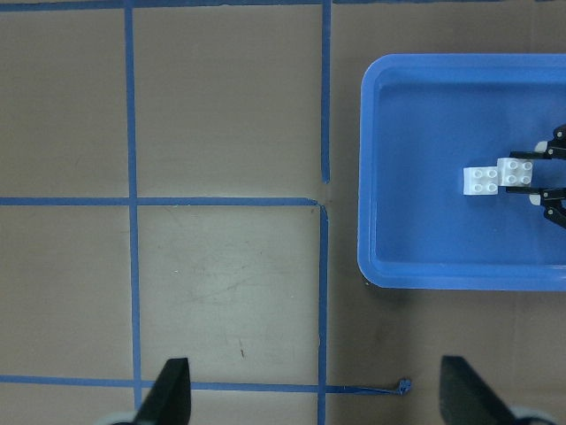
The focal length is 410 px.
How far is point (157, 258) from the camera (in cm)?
52.5
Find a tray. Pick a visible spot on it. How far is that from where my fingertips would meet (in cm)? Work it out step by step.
Where the fingertips would meet: at (317, 361), depth ≈ 16.0 cm
Tray: at (424, 124), depth ≈ 49.3 cm
Ahead = object depth - fingertip depth = 49.3 - 16.0 = 33.3 cm
Right of the fingertips ≈ 15.5 cm
Down from the fingertips ≈ -16.5 cm
Distance = sqrt(ahead^2 + right^2 + down^2) = sqrt(33.3^2 + 15.5^2 + (-16.5)^2) = 40.3 cm
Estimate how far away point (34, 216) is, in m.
0.529
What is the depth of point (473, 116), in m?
0.490
